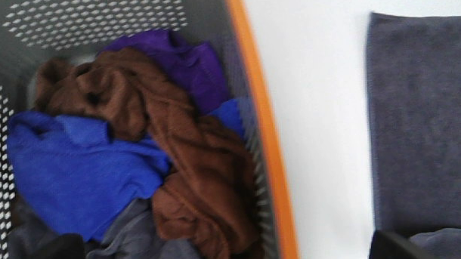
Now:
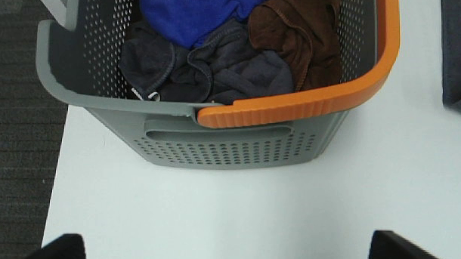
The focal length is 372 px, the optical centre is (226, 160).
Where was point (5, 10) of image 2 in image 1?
out of view
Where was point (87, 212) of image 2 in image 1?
out of view
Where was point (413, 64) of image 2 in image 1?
[342, 201]
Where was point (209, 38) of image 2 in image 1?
[109, 231]
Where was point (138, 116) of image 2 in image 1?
out of view
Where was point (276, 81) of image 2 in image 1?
out of view
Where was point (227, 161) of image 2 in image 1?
out of view
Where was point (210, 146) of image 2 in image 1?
out of view
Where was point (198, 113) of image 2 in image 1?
out of view
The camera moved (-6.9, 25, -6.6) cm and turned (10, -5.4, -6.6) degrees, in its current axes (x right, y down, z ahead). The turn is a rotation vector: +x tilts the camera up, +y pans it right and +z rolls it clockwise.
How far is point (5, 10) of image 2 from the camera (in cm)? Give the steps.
In image 1: out of view, so can't triangulate
Estimated depth: about 134.5 cm
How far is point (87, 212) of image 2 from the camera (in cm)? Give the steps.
In image 1: out of view, so can't triangulate
Estimated depth: about 43.7 cm
